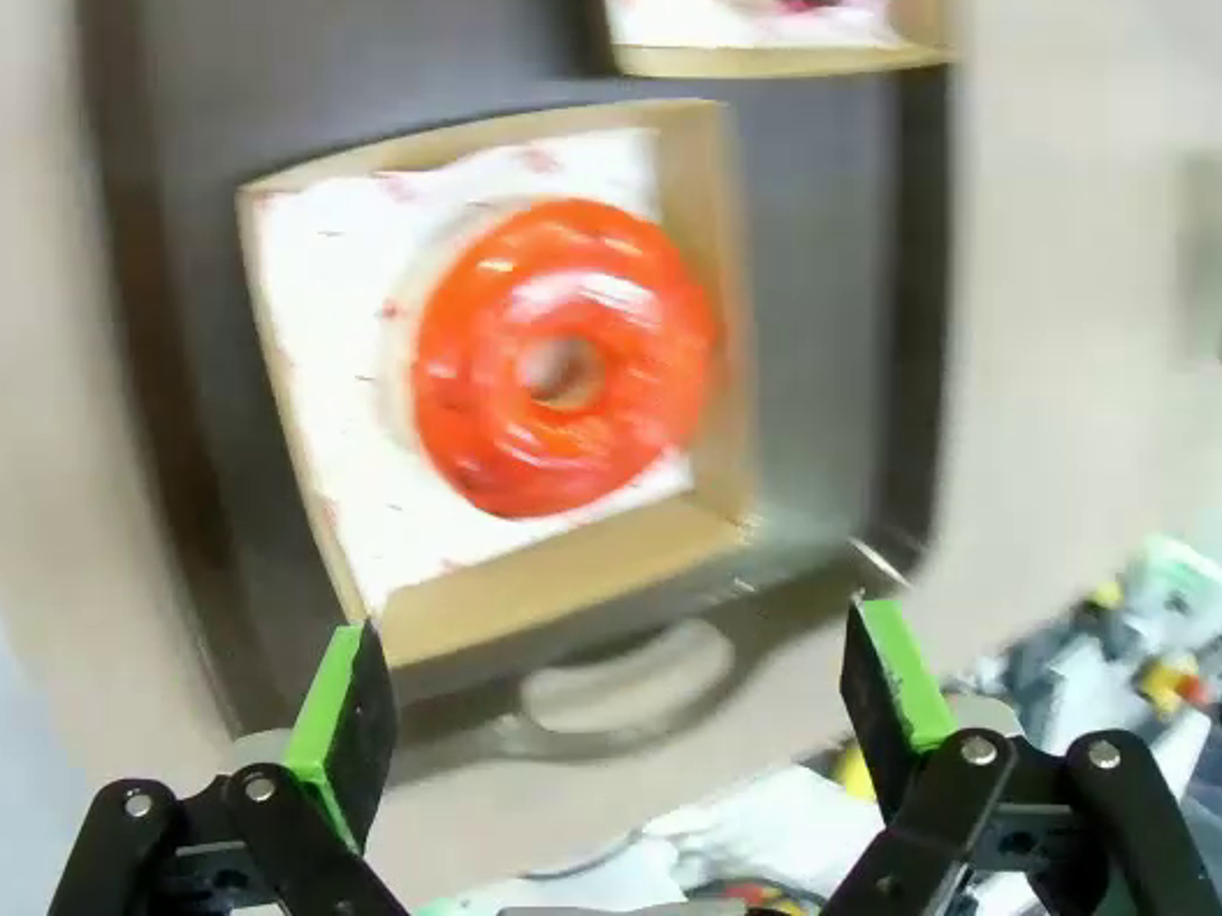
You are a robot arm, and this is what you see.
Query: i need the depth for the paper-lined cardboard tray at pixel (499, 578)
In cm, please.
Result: About 26.2 centimetres.
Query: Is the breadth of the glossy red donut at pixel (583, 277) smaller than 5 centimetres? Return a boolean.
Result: false
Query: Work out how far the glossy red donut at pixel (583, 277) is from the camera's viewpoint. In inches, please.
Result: Looks like 8.8 inches.
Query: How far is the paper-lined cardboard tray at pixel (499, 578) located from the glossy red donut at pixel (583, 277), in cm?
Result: Approximately 10.3 centimetres.
